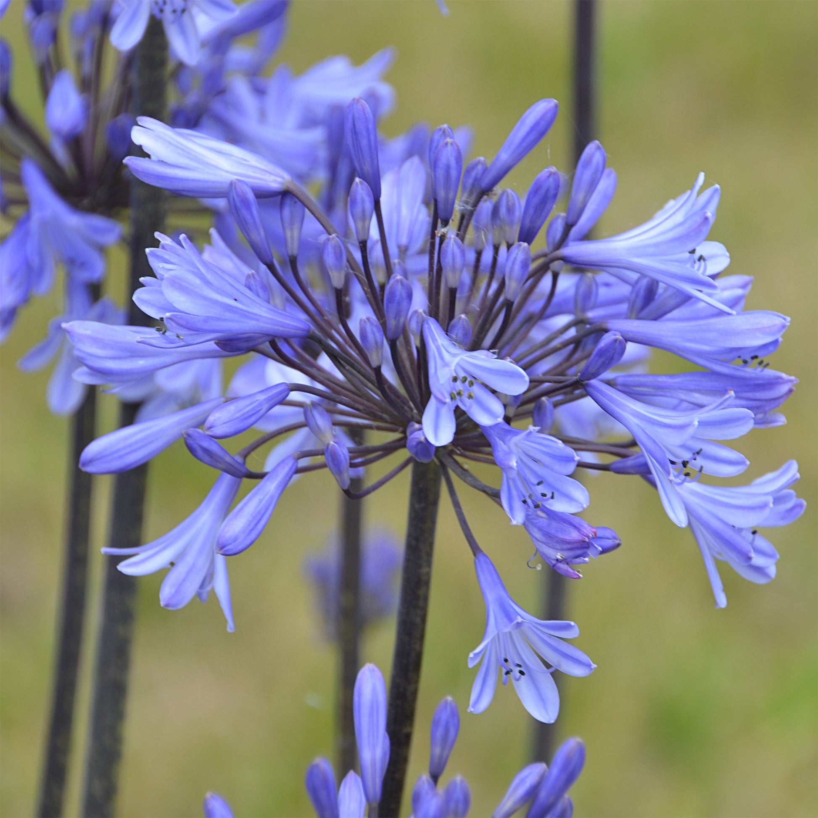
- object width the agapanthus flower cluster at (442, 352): 17 cm.
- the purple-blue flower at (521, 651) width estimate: 3 cm.
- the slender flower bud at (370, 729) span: 4 cm.
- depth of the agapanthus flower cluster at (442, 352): 38 cm.
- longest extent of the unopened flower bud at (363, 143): 3 cm.
